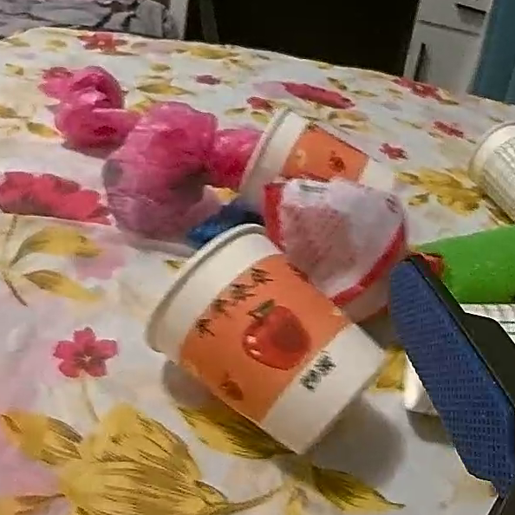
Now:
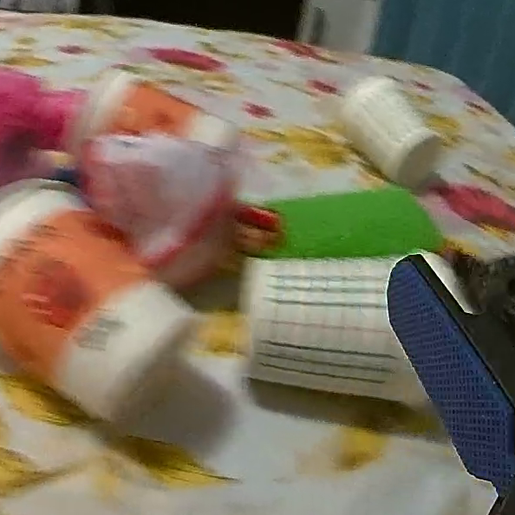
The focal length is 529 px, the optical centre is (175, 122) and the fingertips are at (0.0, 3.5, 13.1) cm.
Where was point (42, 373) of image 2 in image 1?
[248, 410]
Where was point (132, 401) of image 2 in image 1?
[327, 435]
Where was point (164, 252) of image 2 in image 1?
[344, 293]
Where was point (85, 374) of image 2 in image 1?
[294, 413]
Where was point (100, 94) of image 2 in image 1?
[272, 135]
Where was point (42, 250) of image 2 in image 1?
[259, 294]
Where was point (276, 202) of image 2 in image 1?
[432, 247]
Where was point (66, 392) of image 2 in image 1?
[264, 428]
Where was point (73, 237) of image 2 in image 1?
[283, 282]
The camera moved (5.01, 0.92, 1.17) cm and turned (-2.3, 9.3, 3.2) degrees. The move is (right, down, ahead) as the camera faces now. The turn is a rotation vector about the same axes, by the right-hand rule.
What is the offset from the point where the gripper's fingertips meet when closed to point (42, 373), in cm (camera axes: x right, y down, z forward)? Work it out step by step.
In image 1: (248, 410)
Lens distortion: too large to triangulate
Estimated depth ≈ 17.0 cm
Right of the camera ≈ -4.8 cm
Down from the camera ≈ 9.0 cm
From the fingertips = (right, down, depth) - fingertips = (-4.8, 9.0, 17.0) - (0.0, 3.5, 13.1) = (-4.8, 5.5, 3.9) cm
Is that point where the fingertips would close? no
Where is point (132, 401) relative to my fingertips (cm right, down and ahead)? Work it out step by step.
In image 1: (327, 435)
Lens distortion: too large to triangulate
Estimated depth ≈ 16.7 cm
Right of the camera ≈ -1.5 cm
Down from the camera ≈ 9.8 cm
From the fingertips = (right, down, depth) - fingertips = (-1.5, 9.8, 16.7) - (0.0, 3.5, 13.1) = (-1.5, 6.3, 3.6) cm
Is that point where the fingertips would close? no
